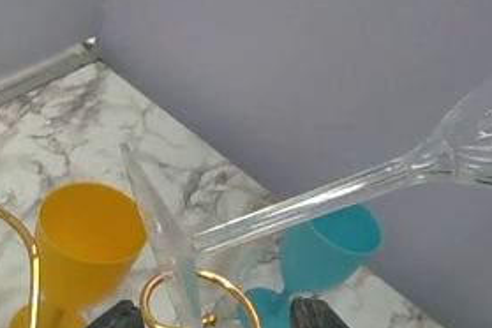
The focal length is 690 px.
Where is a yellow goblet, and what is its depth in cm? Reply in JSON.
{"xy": [89, 226], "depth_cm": 57.4}
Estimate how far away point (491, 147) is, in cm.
19.4
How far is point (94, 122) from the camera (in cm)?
85.0
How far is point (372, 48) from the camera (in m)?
0.79
